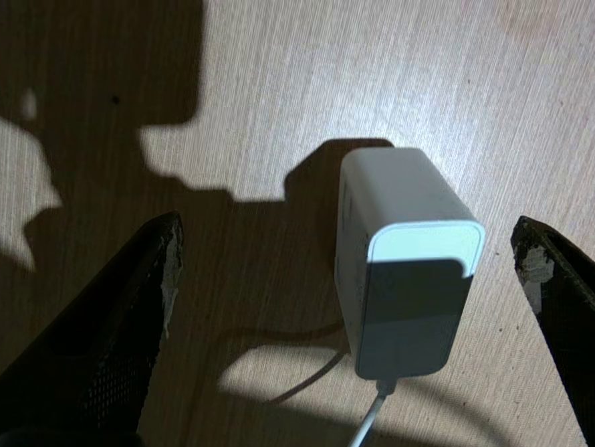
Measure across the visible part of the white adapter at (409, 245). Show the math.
Actual span ≈ 6.5 cm
Endpoints: (402, 376), (415, 148)
Span in pixels = √((415 - 402)² + (376 - 148)²) = 228 px
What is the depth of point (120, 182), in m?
0.141
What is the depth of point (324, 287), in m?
0.159
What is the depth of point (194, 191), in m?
0.144
